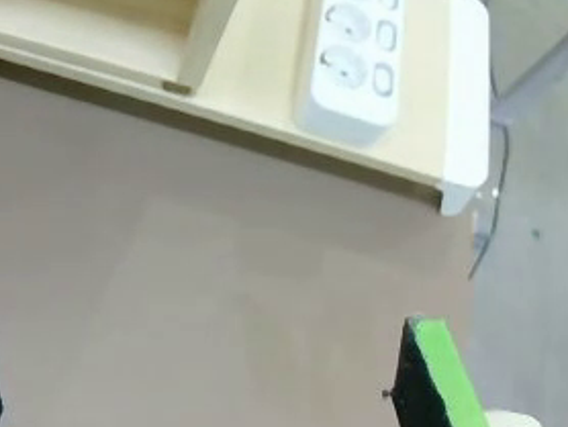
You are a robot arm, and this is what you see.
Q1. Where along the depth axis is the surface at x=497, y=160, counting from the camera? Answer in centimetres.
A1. It's roughly 190.3 centimetres from the lens.

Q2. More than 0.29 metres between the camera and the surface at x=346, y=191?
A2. yes

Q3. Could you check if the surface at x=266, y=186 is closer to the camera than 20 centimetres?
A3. no

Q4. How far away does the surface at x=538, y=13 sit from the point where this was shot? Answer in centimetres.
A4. Estimated at 215.4 centimetres.

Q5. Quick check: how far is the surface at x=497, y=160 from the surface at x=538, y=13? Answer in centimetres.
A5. approx 58.0 centimetres

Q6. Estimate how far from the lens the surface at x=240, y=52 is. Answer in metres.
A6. Looks like 0.566 metres.

